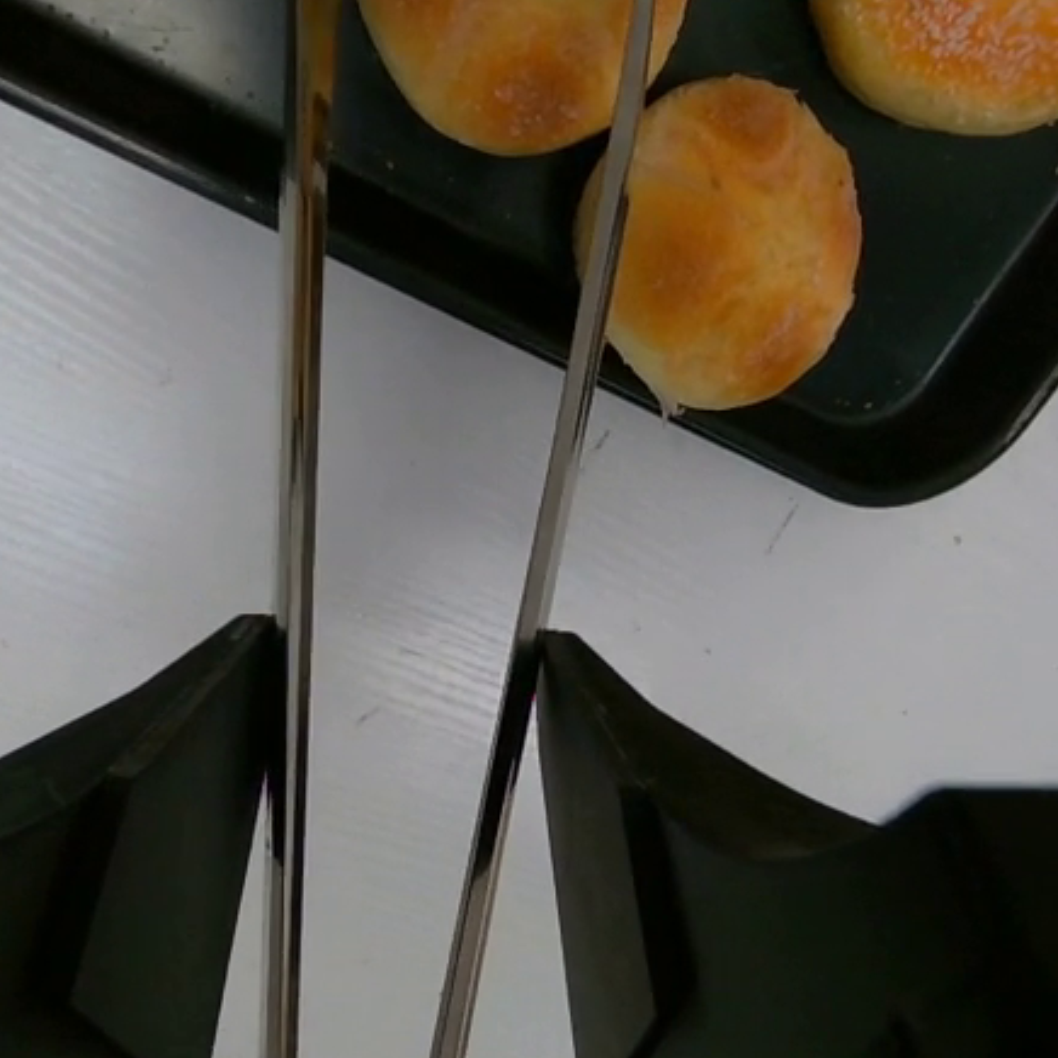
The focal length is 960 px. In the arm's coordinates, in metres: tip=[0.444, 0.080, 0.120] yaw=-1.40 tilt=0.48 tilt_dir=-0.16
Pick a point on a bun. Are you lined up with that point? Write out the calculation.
Bun: pixel (488, 44)
Where the gripper would land: (350, 433)
Error right in the image ≈ 0.025 m
Error up in the image ≈ 0.087 m
Image right, in the arm's axes = (cos(yaw), sin(yaw)) = (cos(-1.40), sin(-1.40)) = (0.170, -0.985)
Image up, in the arm's axes = (-sin(yaw), cos(yaw)) = (0.985, 0.170)
Move = error right · image right + error up · image up = 0.025 · (0.170, -0.985) + 0.087 · (0.985, 0.170) = (0.090, -0.010) m
New position = tip + move = (0.444, 0.080) + (0.090, -0.010) = (0.534, 0.070) m
Distance to move = √(0.090² + (-0.010)²) = 0.091 m
Lined up (within 0.02 m)? 0.091 ≥ 0.02, so no
